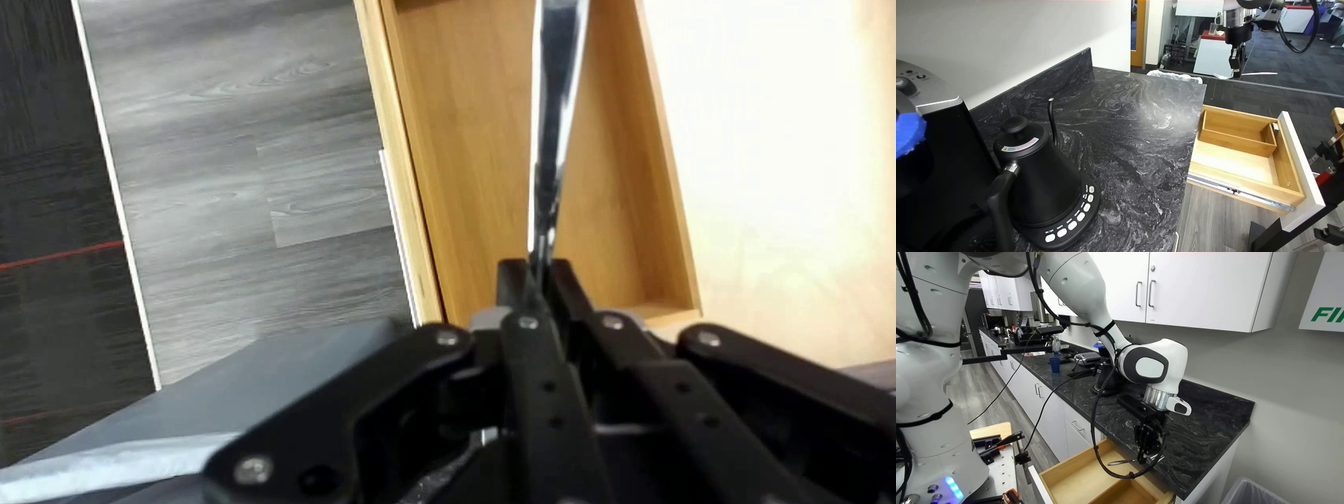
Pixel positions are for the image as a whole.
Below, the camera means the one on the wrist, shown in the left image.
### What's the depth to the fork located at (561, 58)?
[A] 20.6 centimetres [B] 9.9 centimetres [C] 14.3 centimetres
C

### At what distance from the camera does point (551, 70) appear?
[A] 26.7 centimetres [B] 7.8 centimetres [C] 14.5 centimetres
C

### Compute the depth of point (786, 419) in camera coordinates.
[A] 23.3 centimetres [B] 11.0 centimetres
B

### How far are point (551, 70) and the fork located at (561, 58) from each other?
0.4 centimetres

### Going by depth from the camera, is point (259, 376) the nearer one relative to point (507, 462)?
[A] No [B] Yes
A

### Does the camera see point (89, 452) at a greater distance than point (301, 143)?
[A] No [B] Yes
A

